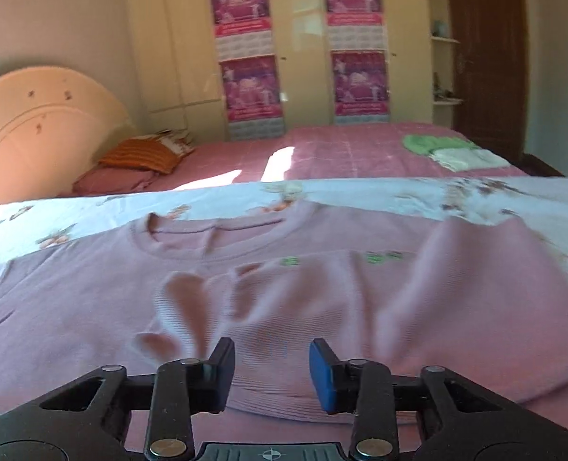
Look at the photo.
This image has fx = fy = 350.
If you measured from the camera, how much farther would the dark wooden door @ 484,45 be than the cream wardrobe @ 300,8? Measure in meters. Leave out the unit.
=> 0.3
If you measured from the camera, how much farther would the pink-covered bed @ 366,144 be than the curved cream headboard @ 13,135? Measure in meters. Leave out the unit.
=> 0.4
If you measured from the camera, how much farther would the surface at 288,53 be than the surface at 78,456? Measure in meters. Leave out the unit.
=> 2.1
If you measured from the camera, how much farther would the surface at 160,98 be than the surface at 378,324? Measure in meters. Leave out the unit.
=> 2.1
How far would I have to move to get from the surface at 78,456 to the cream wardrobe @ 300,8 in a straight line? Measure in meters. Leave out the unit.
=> 2.5
